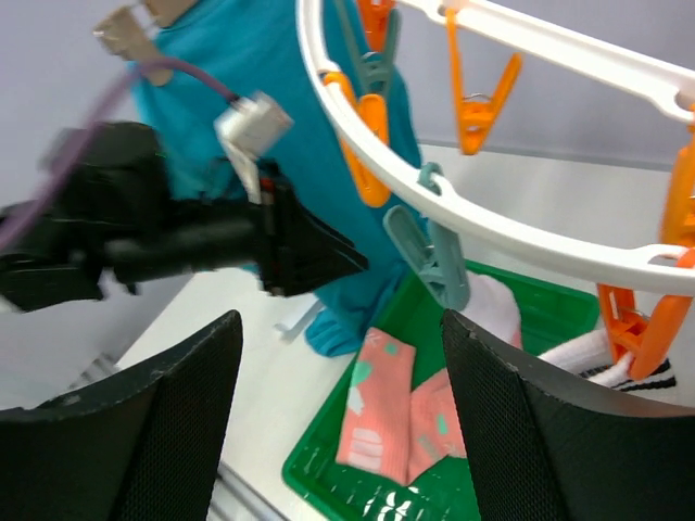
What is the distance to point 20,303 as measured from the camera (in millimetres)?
312

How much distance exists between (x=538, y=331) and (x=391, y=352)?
0.643 ft

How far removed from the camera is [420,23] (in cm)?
73.3

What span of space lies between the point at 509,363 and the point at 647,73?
0.129 metres

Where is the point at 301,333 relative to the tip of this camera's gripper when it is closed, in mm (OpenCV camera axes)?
(-70, 98, 548)

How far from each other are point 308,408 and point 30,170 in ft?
1.891

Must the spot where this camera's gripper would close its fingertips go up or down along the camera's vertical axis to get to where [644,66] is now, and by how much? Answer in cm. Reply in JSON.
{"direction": "up", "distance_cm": 9.1}

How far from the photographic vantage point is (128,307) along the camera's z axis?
2.821 feet

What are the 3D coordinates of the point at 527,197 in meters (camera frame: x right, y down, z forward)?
(0.306, -0.109, 0.711)

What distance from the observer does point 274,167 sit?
0.351m

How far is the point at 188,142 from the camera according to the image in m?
0.366

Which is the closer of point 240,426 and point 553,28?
point 553,28

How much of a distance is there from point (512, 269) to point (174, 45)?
522 mm

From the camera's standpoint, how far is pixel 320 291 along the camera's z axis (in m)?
0.579

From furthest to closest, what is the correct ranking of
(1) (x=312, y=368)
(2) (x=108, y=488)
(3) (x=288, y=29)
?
(1) (x=312, y=368) > (3) (x=288, y=29) > (2) (x=108, y=488)

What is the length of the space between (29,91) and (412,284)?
0.649m

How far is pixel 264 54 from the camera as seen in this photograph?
41.0 cm

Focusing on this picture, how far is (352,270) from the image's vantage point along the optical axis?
1.242 feet

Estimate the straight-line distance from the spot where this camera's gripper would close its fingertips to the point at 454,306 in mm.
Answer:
74

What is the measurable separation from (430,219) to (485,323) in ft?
0.235

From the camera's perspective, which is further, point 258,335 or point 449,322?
point 258,335

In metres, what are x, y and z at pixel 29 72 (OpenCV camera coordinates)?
(-0.477, -0.286, 0.634)

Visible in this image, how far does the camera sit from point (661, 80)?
0.490ft

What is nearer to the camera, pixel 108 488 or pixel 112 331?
pixel 108 488

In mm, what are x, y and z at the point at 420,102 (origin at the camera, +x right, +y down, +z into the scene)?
(155, -326, 866)

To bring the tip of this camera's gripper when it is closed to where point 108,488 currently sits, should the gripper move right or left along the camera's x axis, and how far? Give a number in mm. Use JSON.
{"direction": "left", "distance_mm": 35}

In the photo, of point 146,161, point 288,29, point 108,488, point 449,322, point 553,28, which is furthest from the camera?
point 288,29
